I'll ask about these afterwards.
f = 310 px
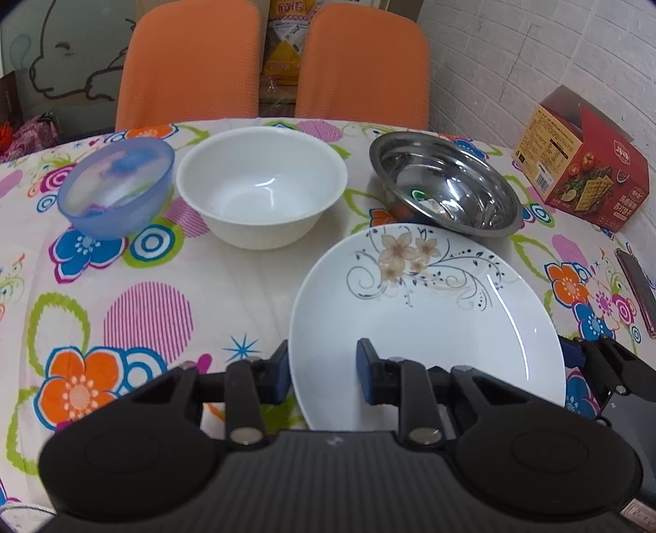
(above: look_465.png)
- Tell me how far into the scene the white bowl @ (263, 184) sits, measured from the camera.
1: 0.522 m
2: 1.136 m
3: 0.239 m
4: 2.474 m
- 3
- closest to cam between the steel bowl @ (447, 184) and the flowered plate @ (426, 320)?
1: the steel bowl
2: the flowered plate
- 2
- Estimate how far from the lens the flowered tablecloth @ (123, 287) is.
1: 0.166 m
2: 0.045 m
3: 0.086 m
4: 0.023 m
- 1
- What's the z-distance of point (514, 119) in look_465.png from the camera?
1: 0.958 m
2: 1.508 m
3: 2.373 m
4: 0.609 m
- 4
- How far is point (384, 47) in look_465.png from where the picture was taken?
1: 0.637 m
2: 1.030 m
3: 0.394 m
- 1
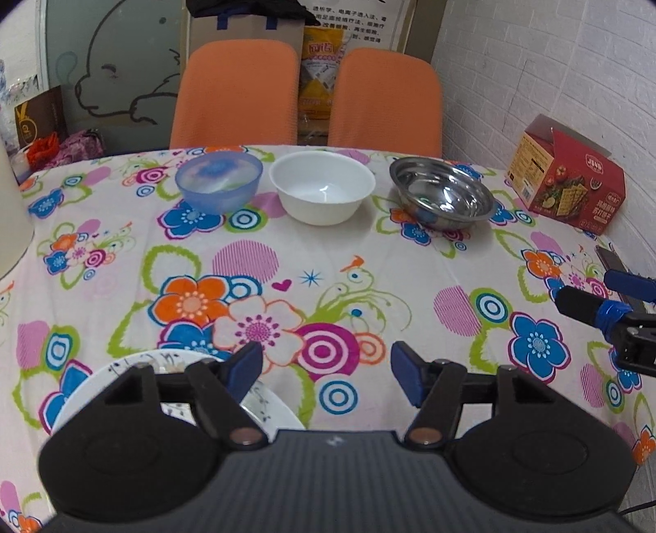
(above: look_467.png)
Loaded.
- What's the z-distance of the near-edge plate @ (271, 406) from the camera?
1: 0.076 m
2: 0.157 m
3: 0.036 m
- 2
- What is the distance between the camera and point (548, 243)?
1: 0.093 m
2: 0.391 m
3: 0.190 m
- 2
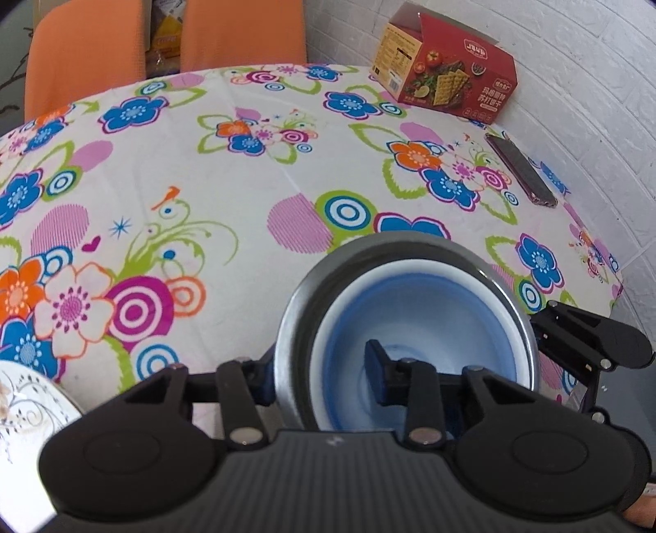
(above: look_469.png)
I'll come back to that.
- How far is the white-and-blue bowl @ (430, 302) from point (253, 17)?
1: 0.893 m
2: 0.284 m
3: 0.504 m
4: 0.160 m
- 1
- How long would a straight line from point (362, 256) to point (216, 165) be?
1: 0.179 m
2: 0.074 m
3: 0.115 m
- 1
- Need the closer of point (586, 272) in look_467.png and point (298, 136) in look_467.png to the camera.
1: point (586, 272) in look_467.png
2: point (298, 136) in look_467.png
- 1
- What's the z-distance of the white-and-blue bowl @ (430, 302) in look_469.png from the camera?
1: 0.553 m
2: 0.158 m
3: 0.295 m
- 2
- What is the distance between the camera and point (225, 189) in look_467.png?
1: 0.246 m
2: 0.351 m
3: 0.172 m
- 2
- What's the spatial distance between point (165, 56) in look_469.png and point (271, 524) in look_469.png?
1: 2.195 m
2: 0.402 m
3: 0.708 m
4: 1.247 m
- 4
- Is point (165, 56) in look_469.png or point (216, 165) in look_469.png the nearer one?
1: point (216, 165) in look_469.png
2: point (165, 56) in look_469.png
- 1
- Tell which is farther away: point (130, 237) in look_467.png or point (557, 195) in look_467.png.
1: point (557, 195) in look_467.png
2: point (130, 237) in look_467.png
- 1
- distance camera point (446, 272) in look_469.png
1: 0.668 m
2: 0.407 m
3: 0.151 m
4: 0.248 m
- 3
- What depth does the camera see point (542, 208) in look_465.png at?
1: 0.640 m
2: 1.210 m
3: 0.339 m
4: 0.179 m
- 3
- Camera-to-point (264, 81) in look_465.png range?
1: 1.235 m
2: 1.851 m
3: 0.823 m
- 3
